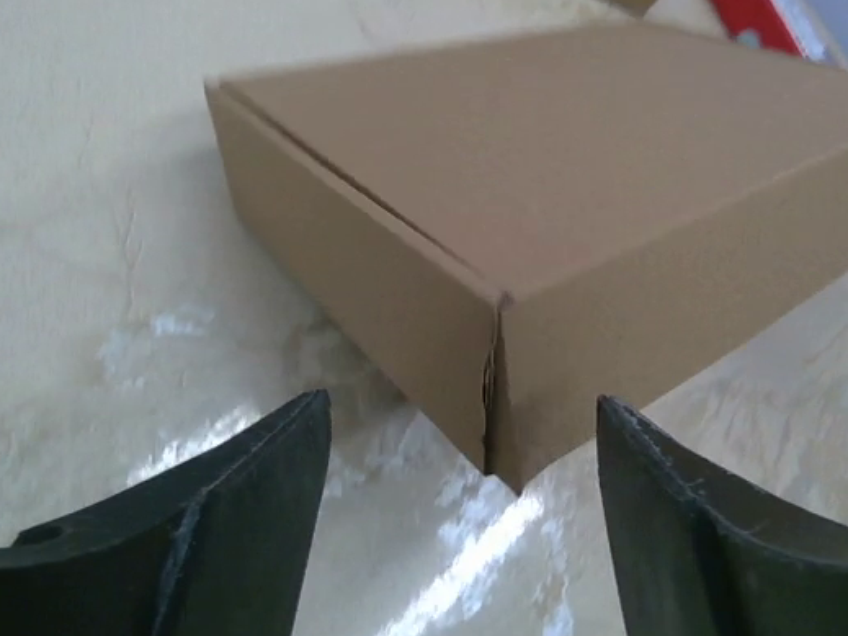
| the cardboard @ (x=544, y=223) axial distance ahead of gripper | 2.1 in |
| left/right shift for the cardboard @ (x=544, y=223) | right: 0.9 in |
